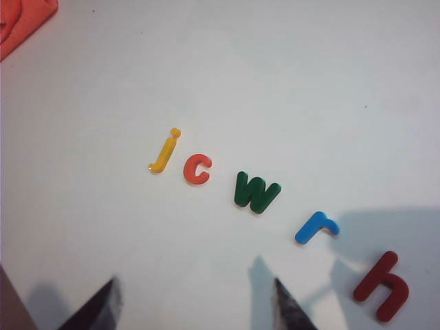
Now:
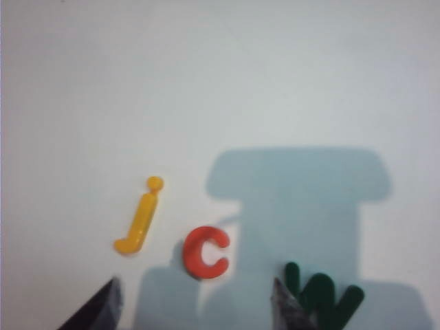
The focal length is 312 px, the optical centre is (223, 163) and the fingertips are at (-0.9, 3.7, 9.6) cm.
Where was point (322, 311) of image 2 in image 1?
[253, 198]
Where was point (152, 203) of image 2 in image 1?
[172, 143]
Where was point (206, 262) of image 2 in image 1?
[196, 174]
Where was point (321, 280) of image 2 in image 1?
[256, 180]
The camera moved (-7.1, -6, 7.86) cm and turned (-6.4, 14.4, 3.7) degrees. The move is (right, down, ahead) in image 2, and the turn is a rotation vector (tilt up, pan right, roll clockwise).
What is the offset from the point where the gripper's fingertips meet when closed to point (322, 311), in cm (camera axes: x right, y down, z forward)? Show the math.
Same point in image 1: (253, 198)
Lens distortion: small
With the camera's turn undone = (253, 198) rotated by (6.4, -14.4, -3.7) degrees = (175, 164)
Shift in x = 175 − 322 = -147 px
Pixels from centre = 175 − 223 = -48 px
Depth = (focal length × move right − pixels from centre × move ahead) ÷ shift = (312 × (-7.1) − (-48) × 7.86) ÷ (-147) = (-2215.2 − (-377.28)) ÷ (-147) = -1837.92 ÷ (-147) = 12.5 cm
Right of the camera = (x − centre x) × depth ÷ focal length = (322 − 223) × 12.5 ÷ 312 = 4.0 cm
Down from the camera = (y − centre y) × depth ÷ focal length = (311 − 163) × 12.5 ÷ 312 = 5.9 cm
From the fingertips = (right, down, depth) − fingertips = (4.0, 5.9, 12.5) − (-0.9, 3.7, 9.6) = (4.9, 2.2, 2.9) cm
Between the fingers? no
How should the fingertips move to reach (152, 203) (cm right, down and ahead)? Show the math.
Same point in image 1: (172, 143)
Lens distortion: small
With the camera's turn undone = (172, 143) rotated by (6.4, -14.4, -3.7) degrees = (82, 111)
Shift in y = 111 − 203 = -92 px
Pixels from centre = 111 − 163 = -52 px
Depth = (focal length × move down − pixels from centre × move ahead) ÷ shift = (312 × (-6) − (-52) × 7.86) ÷ (-92) = (-1872 − (-408.72)) ÷ (-92) = -1463.28 ÷ (-92) = 15.9 cm
Right of the camera = (x − centre x) × depth ÷ focal length = (152 − 223) × 15.9 ÷ 312 = -3.6 cm
Down from the camera = (y − centre y) × depth ÷ focal length = (203 − 163) × 15.9 ÷ 312 = 2.0 cm
From the fingertips = (right, down, depth) − fingertips = (-3.6, 2.0, 15.9) − (-0.9, 3.7, 9.6) = (-2.7, -1.7, 6.3) cm
Between the fingers? no
